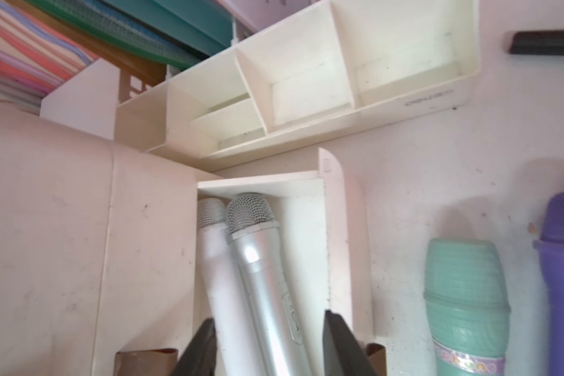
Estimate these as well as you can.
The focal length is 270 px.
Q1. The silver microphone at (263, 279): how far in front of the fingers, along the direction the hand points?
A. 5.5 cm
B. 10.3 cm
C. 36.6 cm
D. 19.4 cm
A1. B

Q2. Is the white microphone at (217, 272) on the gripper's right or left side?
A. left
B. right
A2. A

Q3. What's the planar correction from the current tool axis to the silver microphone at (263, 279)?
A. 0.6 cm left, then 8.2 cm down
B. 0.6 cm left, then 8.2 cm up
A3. A

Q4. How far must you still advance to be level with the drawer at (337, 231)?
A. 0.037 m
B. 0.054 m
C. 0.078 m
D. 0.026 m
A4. C

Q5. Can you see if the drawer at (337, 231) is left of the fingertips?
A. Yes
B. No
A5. B

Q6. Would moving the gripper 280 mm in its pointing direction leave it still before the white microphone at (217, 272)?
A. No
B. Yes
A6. A

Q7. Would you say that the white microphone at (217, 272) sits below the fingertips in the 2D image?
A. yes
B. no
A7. B

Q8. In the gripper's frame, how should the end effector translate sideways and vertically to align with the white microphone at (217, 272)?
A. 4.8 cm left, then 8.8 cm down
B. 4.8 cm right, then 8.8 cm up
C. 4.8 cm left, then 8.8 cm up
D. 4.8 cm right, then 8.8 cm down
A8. A

